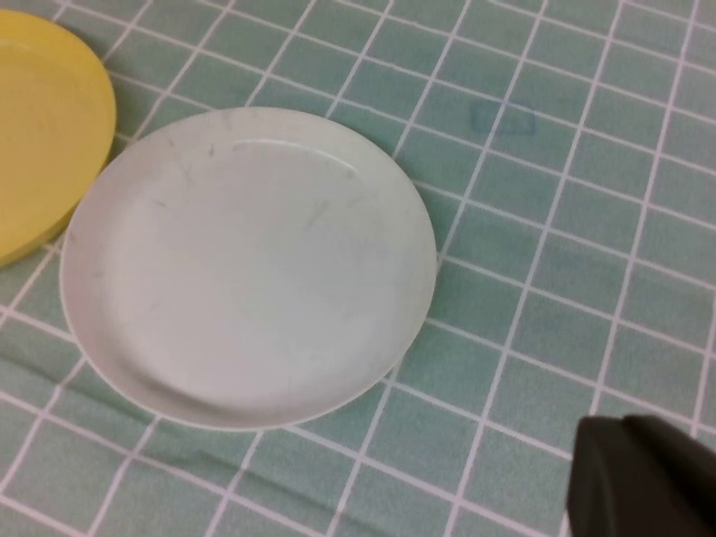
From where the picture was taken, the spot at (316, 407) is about 12.9 in away.
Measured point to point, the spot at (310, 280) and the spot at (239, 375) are 2.5 in apart.
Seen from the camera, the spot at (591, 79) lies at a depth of 17.5 in.
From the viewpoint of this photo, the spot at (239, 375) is 13.3 in away.
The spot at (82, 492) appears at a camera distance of 12.2 in.
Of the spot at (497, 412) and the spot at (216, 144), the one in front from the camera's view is the spot at (497, 412).
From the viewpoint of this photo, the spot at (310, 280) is 14.3 in away.
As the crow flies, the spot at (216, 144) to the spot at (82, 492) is 7.9 in.
